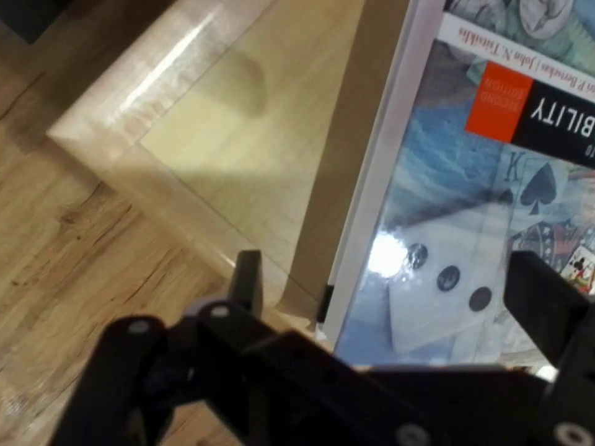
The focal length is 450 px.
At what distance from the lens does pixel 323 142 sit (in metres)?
0.218

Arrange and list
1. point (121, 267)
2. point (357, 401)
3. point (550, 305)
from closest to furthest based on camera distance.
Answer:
point (357, 401) → point (550, 305) → point (121, 267)

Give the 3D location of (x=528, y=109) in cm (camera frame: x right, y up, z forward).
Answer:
(11.2, 5.5, 22.0)

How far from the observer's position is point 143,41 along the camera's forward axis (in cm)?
18.6

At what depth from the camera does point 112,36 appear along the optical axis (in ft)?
2.839

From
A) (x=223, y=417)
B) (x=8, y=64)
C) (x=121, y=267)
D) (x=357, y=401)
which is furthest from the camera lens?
(x=121, y=267)

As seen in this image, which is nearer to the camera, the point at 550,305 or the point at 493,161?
the point at 550,305

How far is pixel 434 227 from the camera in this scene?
0.221 m

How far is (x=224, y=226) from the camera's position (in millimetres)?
215

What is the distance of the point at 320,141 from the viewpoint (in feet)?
0.713

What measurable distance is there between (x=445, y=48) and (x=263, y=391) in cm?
16.6

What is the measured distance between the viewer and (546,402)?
77mm

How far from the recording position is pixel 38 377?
979 millimetres

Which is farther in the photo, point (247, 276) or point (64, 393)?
point (64, 393)

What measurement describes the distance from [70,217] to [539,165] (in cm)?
89.5

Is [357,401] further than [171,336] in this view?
No

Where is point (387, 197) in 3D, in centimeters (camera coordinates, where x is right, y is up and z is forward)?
(4.1, 1.2, 20.7)

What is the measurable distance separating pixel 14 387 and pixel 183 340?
1076mm

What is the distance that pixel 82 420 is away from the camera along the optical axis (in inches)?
3.15

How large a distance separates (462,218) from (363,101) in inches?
3.00

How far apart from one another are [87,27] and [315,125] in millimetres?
812

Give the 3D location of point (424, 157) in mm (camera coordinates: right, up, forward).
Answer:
(58, 30, 207)

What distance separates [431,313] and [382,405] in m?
0.172
